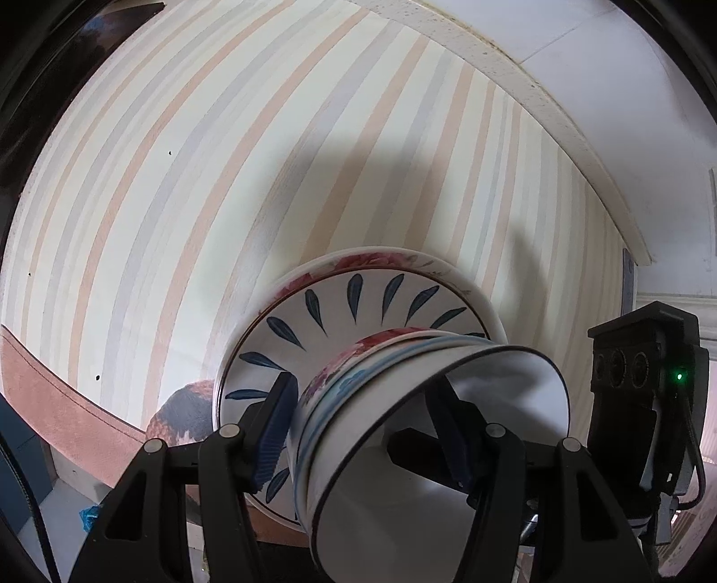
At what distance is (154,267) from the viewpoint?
5.61 inches

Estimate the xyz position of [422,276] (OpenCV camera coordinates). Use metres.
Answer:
(0.035, -0.017, 0.156)

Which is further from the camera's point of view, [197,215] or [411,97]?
[411,97]

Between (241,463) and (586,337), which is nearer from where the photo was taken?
(241,463)

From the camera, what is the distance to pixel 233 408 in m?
0.14

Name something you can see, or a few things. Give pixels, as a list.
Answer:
- stacked bowls (426, 426)

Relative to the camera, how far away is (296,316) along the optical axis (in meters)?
0.14

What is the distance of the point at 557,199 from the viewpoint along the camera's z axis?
0.26m

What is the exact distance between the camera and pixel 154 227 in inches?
5.53

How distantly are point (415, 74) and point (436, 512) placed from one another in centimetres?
33.6

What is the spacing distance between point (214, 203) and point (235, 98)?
0.09 meters

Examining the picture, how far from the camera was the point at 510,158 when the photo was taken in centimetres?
23.2

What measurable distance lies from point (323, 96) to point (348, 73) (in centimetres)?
4.0

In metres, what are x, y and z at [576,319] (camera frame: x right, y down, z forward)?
(0.280, 0.019, 0.280)

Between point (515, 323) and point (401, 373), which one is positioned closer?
point (401, 373)

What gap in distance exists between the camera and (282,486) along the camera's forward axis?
0.485ft

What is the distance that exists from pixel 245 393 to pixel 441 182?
0.682ft

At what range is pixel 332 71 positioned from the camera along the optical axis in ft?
0.56
